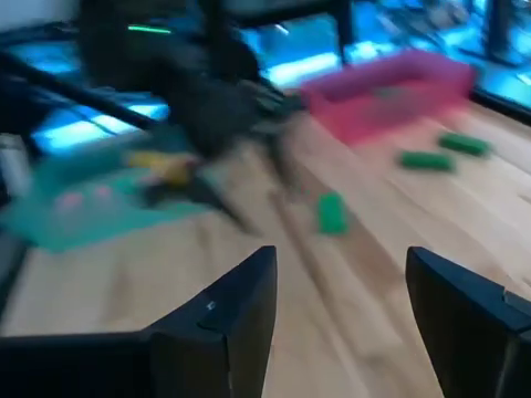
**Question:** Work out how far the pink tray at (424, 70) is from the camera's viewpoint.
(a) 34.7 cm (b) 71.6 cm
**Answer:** b

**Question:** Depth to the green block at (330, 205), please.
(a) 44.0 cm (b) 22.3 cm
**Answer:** a

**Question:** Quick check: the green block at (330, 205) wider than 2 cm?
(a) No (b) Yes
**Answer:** b

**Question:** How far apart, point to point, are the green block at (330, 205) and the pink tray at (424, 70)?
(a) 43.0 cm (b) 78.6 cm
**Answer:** a

